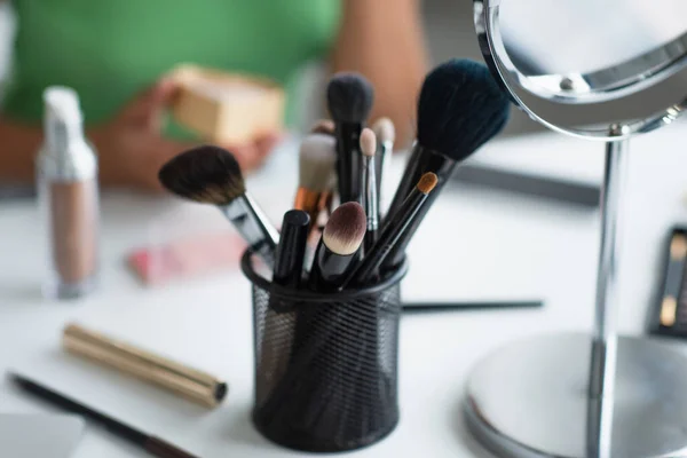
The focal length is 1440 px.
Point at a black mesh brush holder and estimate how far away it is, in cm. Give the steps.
Location: (324, 364)
Opposite edges: (320, 293), (333, 451)
Size in the image = sqrt((333 - 320)^2 + (451 - 293)^2) = 159 px
True size: about 8.1 cm
Depth = focal length * true size / size in the image = 1440 * 8.1 / 159 = 73.4 cm
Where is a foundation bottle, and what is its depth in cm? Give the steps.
Location: (66, 196)
Opposite edges: (62, 88), (73, 297)
Size in the image = sqrt((73 - 62)^2 + (297 - 88)^2) = 209 px
True size: about 13.0 cm
Depth = focal length * true size / size in the image = 1440 * 13.0 / 209 = 89.6 cm
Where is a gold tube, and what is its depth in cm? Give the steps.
Location: (144, 365)
Opposite edges: (63, 333), (223, 396)
Size in the image = sqrt((223 - 63)^2 + (396 - 333)^2) = 172 px
True size: about 9.7 cm
Depth = focal length * true size / size in the image = 1440 * 9.7 / 172 = 81.2 cm
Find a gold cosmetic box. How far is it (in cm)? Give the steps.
Location: (227, 104)
Opposite edges: (179, 95), (283, 116)
Size in the image = sqrt((283 - 179)^2 + (116 - 95)^2) = 106 px
True size: about 7.6 cm
Depth = focal length * true size / size in the image = 1440 * 7.6 / 106 = 103.2 cm
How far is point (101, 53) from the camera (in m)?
1.254
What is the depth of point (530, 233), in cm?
101.3
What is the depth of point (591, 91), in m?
0.764
